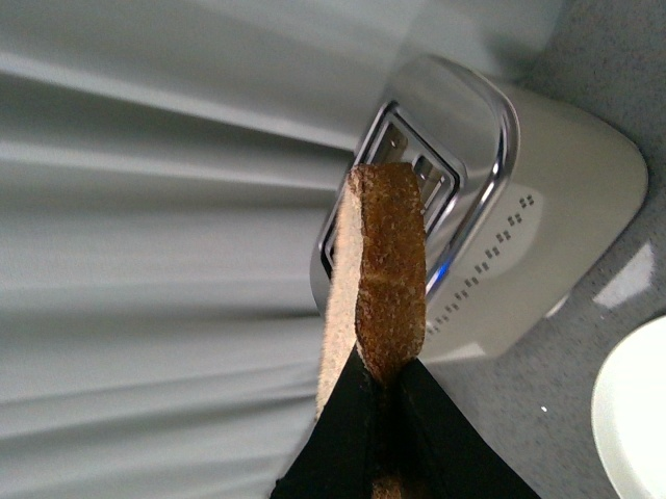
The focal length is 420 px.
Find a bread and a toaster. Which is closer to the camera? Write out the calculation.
Bread: pixel (376, 309), depth ≈ 8.4 cm
Toaster: pixel (531, 184), depth ≈ 24.8 cm
Comparison: 8.4 < 24.8
Closer: bread
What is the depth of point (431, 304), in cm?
29.3
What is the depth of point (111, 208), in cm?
39.5
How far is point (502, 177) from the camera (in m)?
0.24
